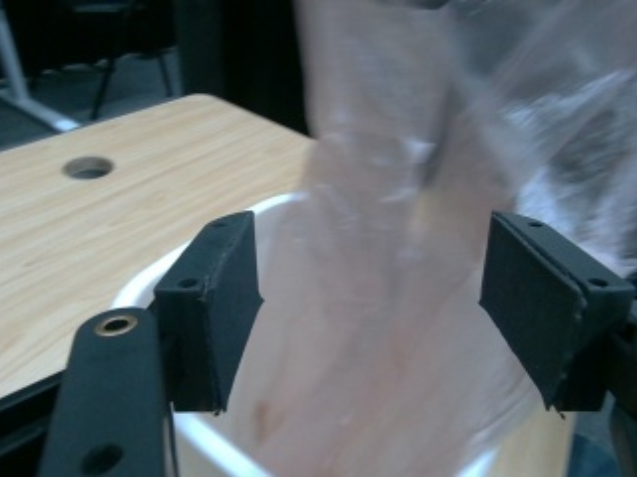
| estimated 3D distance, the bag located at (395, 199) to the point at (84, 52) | 2440 mm |
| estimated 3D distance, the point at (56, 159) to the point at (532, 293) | 521 mm |
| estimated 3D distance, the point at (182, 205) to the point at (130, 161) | 103 mm |
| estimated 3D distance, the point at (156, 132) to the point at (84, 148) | 87 mm |
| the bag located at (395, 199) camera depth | 166 mm |
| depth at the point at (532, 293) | 85 mm |
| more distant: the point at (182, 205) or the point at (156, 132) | the point at (156, 132) |
